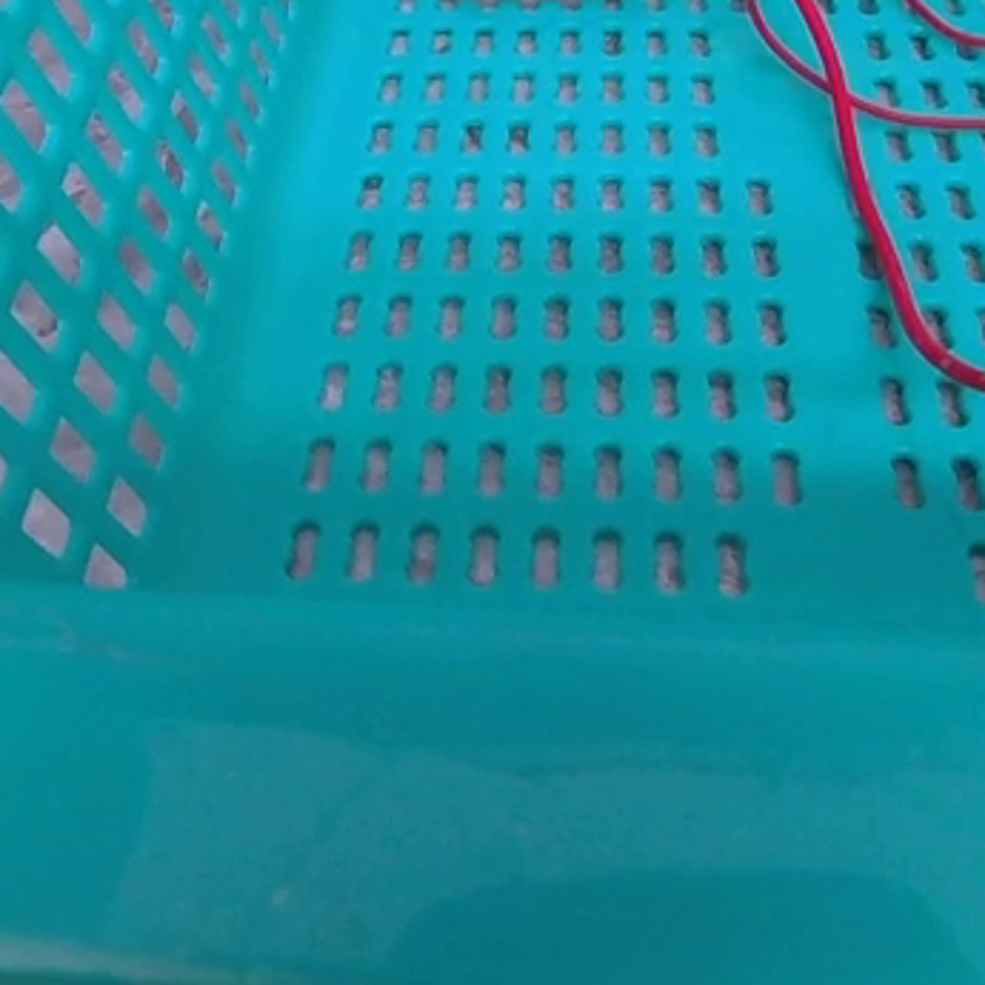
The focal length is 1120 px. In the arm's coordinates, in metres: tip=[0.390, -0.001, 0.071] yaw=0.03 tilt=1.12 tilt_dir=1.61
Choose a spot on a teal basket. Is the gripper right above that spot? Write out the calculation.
Teal basket: pixel (581, 786)
Going straight down, the gripper lands at: (520, 837)
Gap right in the picture ≈ 0.005 m
Gap up in the picture ≈ -0.010 m, after correcting for the viewing angle (in raw pixels, the point is above the landing spot)
Picture right, in the arm's axes = (cos(yaw), sin(yaw)) = (cos(0.03), sin(0.03)) = (1.000, 0.030)
Picture up, in the arm's axes = (-sin(yaw), cos(yaw)) = (-0.030, 1.000)
Move = gap right · picture right + gap up · picture up = 0.005 · (1.000, 0.030) + (-0.010) · (-0.030, 1.000) = (0.005, -0.010) m
New position = tip + move = (0.390, -0.001) + (0.005, -0.010) = (0.395, -0.011) m
Distance to move = √(0.005² + (-0.010)²) = 0.011 m
Lined up (within 0.02 m)? 0.011 < 0.02, so yes
